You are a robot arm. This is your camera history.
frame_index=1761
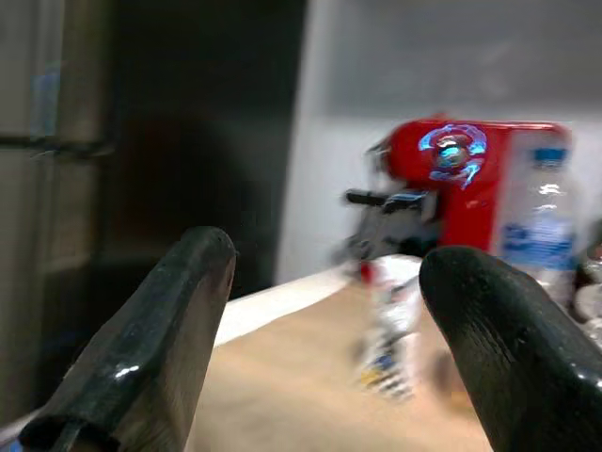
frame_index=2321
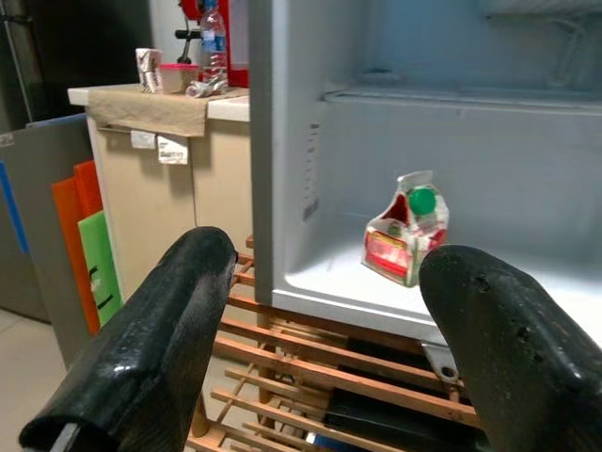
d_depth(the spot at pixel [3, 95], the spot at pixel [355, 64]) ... 37.2 cm.
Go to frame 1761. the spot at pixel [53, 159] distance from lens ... 42.5 cm.
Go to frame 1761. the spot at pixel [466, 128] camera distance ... 55.1 cm.
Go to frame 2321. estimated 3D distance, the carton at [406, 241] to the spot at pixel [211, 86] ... 68.9 cm.
